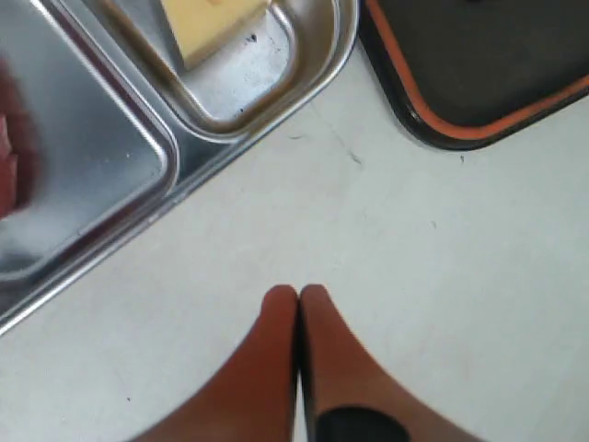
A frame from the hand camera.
Please estimate how far the spot at (x=17, y=392) lies from the spot at (x=365, y=157). [inches]
Roughly 8.0 in
Camera-to-spot at (x=313, y=373) range (inches)?
Roughly 3.1 in
What's the as-the-crow-flies distance from the spot at (x=198, y=17) to the spot at (x=313, y=373) (inches)?
Roughly 6.2 in
Guess how far the spot at (x=365, y=157) is from the lens. [inches]
Roughly 9.3 in
